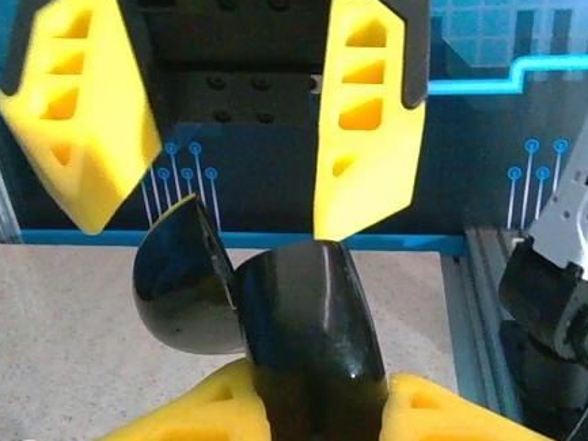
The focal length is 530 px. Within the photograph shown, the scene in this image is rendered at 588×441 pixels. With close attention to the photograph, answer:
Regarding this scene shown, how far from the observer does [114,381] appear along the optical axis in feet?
1.767

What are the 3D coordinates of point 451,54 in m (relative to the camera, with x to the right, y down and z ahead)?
(0.197, -0.207, 0.645)

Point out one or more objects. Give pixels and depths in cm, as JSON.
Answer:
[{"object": "black charging case", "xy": [311, 381], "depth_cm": 7.1}]

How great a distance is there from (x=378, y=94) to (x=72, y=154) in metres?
0.074

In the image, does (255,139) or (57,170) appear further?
(255,139)

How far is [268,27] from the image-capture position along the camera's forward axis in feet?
0.550

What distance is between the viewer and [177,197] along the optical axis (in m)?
0.807

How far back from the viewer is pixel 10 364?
1.892 feet

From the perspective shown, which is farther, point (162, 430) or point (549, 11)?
point (549, 11)

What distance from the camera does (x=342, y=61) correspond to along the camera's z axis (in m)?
0.129

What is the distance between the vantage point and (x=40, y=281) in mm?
720

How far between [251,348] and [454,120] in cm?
65.8

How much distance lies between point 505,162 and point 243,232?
1.284 feet

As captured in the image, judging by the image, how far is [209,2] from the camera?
0.162 metres

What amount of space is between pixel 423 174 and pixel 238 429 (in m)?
0.683

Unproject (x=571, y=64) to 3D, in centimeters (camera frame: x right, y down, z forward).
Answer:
(34.1, -19.2, 62.5)

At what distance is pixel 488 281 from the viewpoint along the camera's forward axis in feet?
2.055

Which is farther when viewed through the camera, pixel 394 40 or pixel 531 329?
pixel 531 329
